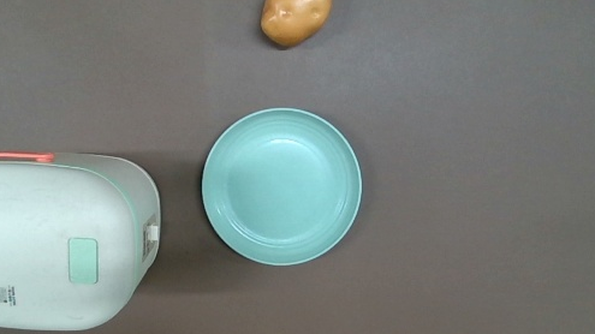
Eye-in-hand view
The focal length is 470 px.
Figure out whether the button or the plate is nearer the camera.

The button

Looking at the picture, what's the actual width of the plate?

0.203 m

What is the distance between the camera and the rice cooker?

0.420 m

